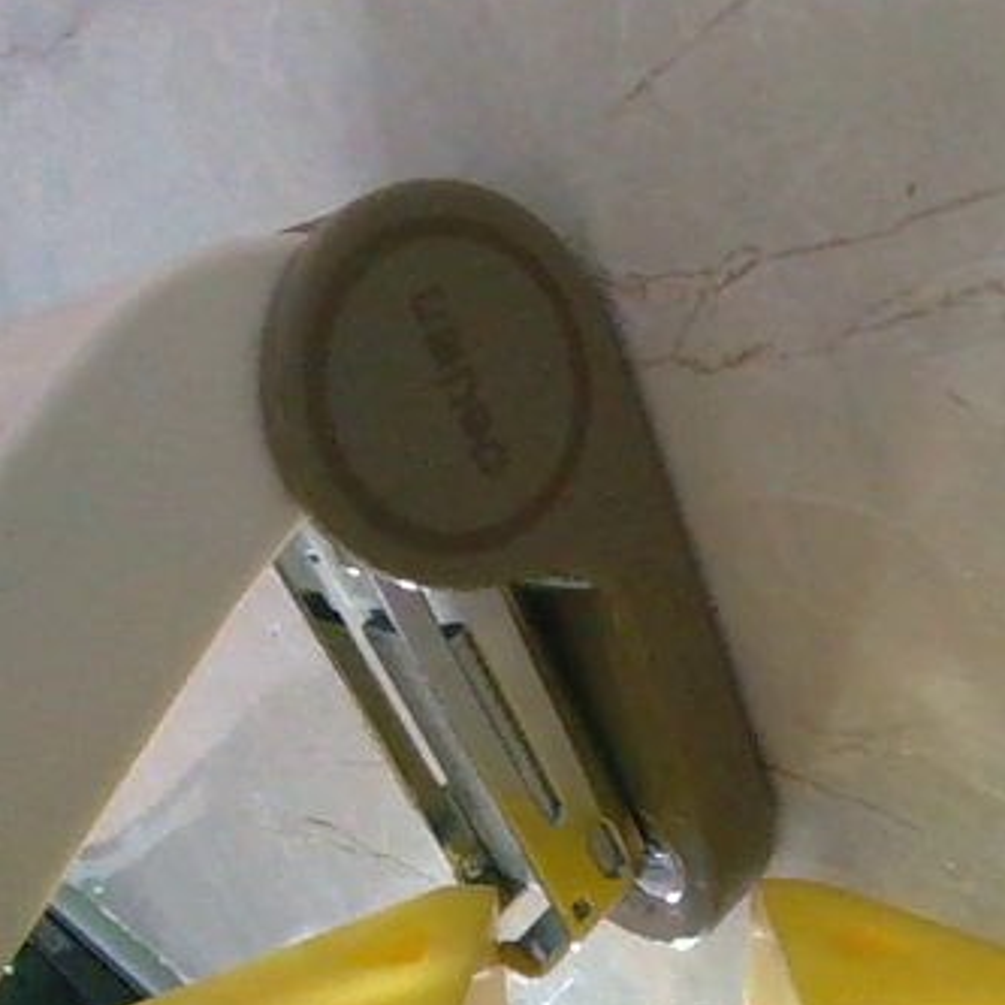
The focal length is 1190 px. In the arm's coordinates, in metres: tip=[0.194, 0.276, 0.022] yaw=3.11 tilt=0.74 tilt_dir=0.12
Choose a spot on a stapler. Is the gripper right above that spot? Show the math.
Stapler: at (502, 493)
Where the gripper would land: (648, 922)
Gap right in the image ≈ -0.010 m
Gap up in the image ≈ 0.038 m
Image right, in the arm's axes = (cos(yaw), sin(yaw)) = (cos(3.11), sin(3.11)) = (-1.000, 0.032)
Image up, in the arm's axes = (-sin(yaw), cos(yaw)) = (-0.032, -1.000)
Move = gap right · image right + gap up · image up = -0.010 · (-1.000, 0.032) + 0.038 · (-0.032, -1.000) = (0.009, -0.038) m
New position = tip + move = (0.194, 0.276) + (0.009, -0.038) = (0.203, 0.238) m
Distance to move = √(0.009² + (-0.038)²) = 0.039 m
Lined up (within 0.02 m)? 0.039 ≥ 0.02, so no
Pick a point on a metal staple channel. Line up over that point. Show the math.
Metal staple channel: at (448, 704)
Where the gripper would land: (648, 922)
Gap right in the image ≈ -0.014 m
Gap up in the image ≈ 0.020 m
Image right, in the arm's axes = (cos(yaw), sin(yaw)) = (cos(3.11), sin(3.11)) = (-1.000, 0.032)
Image up, in the arm's axes = (-sin(yaw), cos(yaw)) = (-0.032, -1.000)
Move = gap right · image right + gap up · image up = -0.014 · (-1.000, 0.032) + 0.020 · (-0.032, -1.000) = (0.013, -0.020) m
New position = tip + move = (0.194, 0.276) + (0.013, -0.020) = (0.207, 0.256) m
Distance to move = √(0.013² + (-0.020)²) = 0.024 m
Lined up to begin with (within 0.02 m)? 0.024 ≥ 0.02, so no
